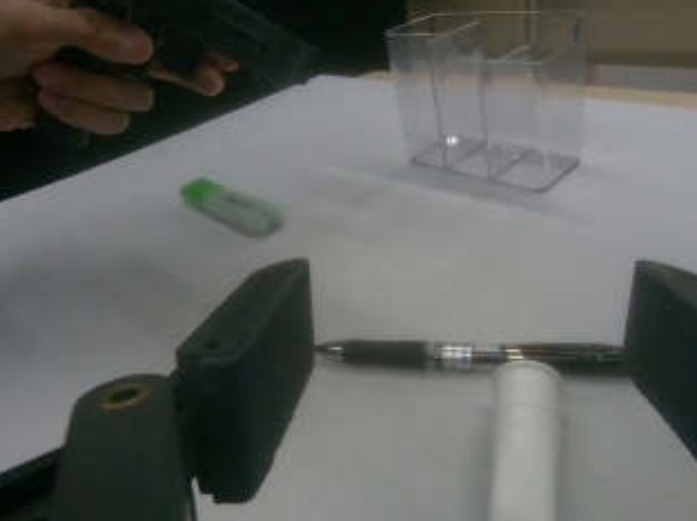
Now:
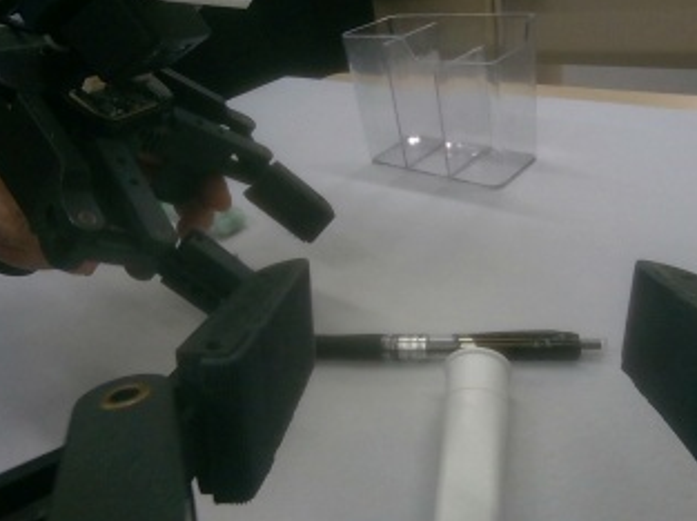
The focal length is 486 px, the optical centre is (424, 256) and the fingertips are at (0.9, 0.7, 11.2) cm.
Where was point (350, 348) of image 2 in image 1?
[391, 355]
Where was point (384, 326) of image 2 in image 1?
[424, 332]
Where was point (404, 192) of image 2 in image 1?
[442, 194]
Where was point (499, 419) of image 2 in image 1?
[553, 438]
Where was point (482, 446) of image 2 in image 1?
[537, 467]
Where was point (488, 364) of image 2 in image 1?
[540, 378]
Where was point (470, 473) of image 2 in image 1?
[524, 494]
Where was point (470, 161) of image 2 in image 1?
[512, 163]
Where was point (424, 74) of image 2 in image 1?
[467, 73]
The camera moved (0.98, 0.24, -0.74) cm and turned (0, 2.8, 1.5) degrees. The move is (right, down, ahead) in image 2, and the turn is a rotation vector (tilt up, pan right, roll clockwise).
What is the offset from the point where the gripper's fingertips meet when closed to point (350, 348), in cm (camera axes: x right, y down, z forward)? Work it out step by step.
In image 1: (391, 355)
Lens distortion: small
With the camera's turn undone = (391, 355) rotated by (0, -2.8, -1.5) degrees = (370, 357)
Disparity in x = 370 − 350 = 20 px
Pixels from centre = 370 − 424 = -54 px
Depth = (focal length × move right − pixels from centre × move ahead) / disparity = (486 × 0.98 − (-54) × (-0.74)) / 20 = (476.28 − 39.96) / 20 = 436.32 / 20 = 21.8 cm
Right of the camera = (x − centre x) × depth / focal length = (350 − 424) × 21.8 / 486 = -3.3 cm
Down from the camera = (y − centre y) × depth / focal length = (348 − 256) × 21.8 / 486 = 4.1 cm
From the fingertips = (right, down, depth) − fingertips = (-3.3, 4.1, 21.8) − (0.9, 0.7, 11.2) = (-4.2, 3.4, 10.6) cm
Would closing now pinch that exact spot? no
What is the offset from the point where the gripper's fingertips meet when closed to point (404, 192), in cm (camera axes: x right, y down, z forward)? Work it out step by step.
In image 1: (442, 194)
Lens distortion: small
With the camera's turn undone = (442, 194) rotated by (0, -2.8, -1.5) degrees = (417, 194)
Disparity in x = 417 − 404 = 13 px
Pixels from centre = 417 − 424 = -7 px
Depth = (focal length × move right − pixels from centre × move ahead) / disparity = (486 × 0.98 − (-7) × (-0.74)) / 13 = (476.28 − 5.18) / 13 = 471.1 / 13 = 36.2 cm
Right of the camera = (x − centre x) × depth / focal length = (404 − 424) × 36.2 / 486 = -1.5 cm
Down from the camera = (y − centre y) × depth / focal length = (192 − 256) × 36.2 / 486 = -4.8 cm
From the fingertips = (right, down, depth) − fingertips = (-1.5, -4.8, 36.2) − (0.9, 0.7, 11.2) = (-2.4, -5.5, 25.0) cm
Would closing now pinch that exact spot? no
